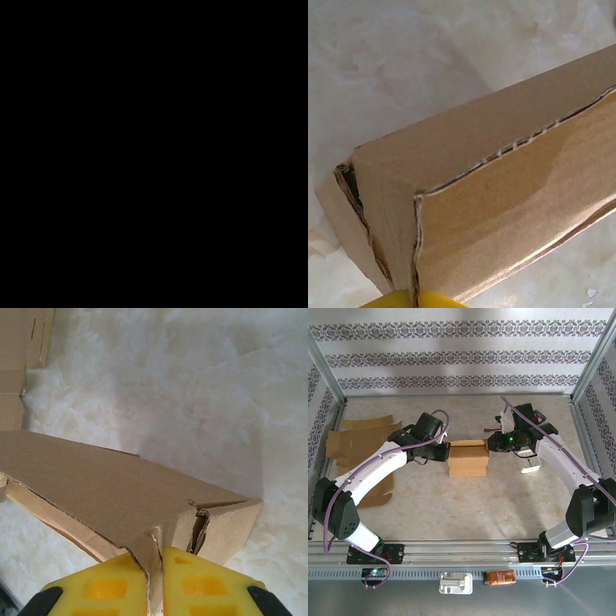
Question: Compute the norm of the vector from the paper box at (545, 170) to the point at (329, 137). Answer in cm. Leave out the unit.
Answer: 17.2

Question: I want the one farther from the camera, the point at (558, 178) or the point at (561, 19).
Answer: point at (561, 19)

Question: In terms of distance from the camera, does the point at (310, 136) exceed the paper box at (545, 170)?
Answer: Yes.

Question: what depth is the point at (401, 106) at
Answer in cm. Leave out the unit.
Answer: 26.9

